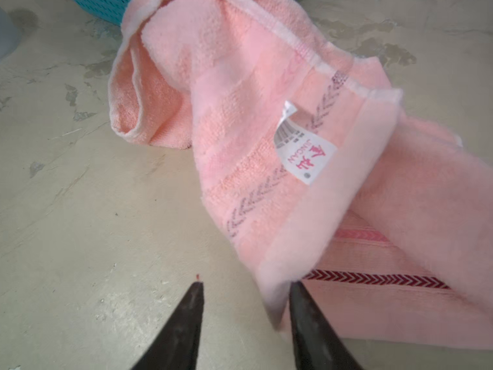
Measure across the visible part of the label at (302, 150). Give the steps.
Real span ~ 3.5 cm
Edge pixels: (278, 125), (322, 170)
Span in pixels = sqrt((322 - 278)**2 + (170 - 125)**2) = 63 px
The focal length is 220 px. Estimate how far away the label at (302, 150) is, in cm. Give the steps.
Distance = focal length * real span / span in pixels = 220 * 3.5 / 63 = 12.2 cm
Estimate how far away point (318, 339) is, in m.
0.065
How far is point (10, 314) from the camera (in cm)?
18.2
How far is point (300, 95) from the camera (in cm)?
13.2
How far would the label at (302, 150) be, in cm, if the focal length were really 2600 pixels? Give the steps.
Distance = focal length * real span / span in pixels = 2600 * 3.5 / 63 = 144.4 cm
